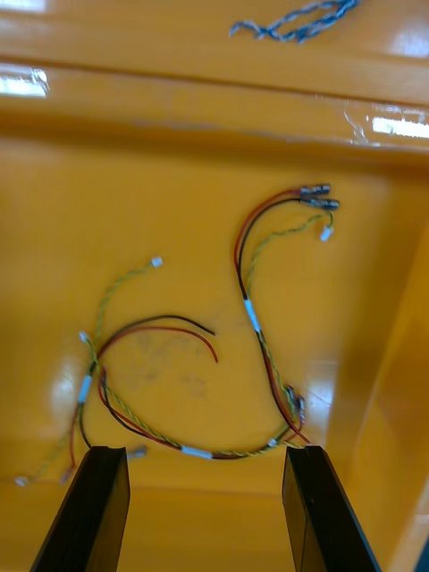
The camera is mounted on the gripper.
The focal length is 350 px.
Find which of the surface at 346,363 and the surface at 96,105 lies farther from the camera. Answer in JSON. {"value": "surface at 346,363"}
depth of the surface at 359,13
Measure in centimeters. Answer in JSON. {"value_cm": 17.5}
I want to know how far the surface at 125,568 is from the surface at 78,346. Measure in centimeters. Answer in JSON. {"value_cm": 15.4}
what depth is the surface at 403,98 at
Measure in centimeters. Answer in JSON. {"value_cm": 13.2}
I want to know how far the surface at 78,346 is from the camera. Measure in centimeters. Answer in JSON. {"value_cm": 24.1}
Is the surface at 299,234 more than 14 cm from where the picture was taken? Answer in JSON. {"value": true}
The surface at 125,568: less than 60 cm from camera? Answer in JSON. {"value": true}
